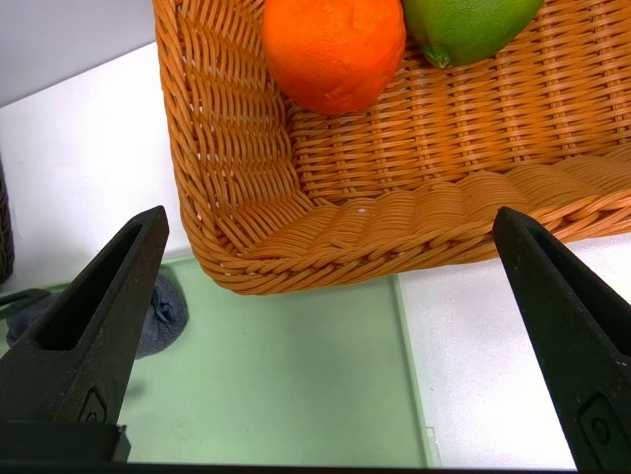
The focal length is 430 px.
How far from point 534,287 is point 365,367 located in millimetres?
175

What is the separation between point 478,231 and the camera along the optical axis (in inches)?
6.59

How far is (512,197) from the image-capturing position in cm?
18.7

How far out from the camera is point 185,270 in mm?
300

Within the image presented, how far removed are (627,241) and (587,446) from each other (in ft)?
0.62

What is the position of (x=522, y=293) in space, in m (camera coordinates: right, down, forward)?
(0.050, 0.014, 0.105)

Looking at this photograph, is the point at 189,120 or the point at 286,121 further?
the point at 286,121

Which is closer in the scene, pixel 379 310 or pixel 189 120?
pixel 189 120

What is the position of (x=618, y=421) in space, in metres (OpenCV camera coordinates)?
(0.049, 0.030, 0.071)

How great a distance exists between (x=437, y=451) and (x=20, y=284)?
0.35 metres

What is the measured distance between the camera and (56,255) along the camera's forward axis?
13.31 inches

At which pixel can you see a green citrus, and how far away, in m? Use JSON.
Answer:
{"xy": [466, 26], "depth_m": 0.196}

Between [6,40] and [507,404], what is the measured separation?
15.45 inches

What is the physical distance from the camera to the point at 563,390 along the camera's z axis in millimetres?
87

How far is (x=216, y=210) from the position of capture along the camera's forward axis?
207 millimetres

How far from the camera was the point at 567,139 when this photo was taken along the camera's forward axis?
22.5 cm

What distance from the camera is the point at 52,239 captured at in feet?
1.12

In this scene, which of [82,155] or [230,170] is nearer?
[230,170]
